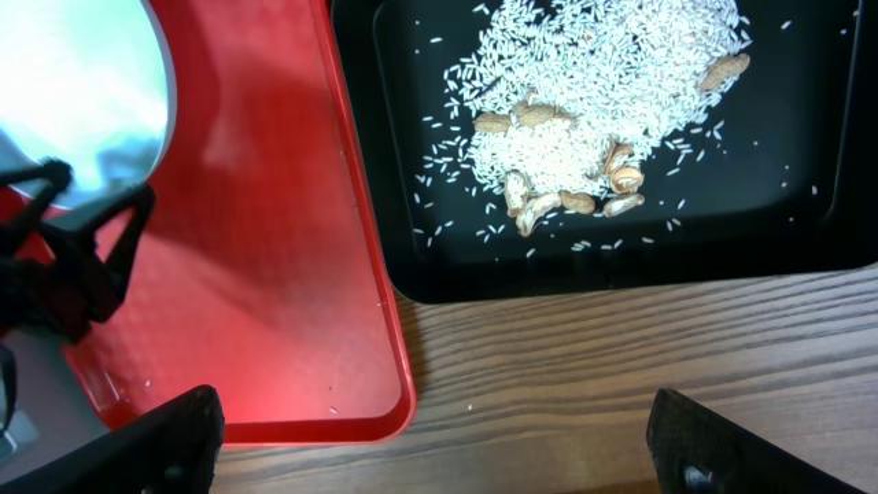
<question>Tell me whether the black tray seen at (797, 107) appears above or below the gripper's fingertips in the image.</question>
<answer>Above</answer>
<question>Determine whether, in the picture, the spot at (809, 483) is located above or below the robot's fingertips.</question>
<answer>Below</answer>
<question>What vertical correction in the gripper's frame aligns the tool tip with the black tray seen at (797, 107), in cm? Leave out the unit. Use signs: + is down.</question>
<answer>-4.0</answer>
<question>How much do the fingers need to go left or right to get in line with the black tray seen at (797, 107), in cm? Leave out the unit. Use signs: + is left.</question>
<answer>-19.4</answer>
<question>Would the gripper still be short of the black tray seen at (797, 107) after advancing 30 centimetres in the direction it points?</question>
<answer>No</answer>
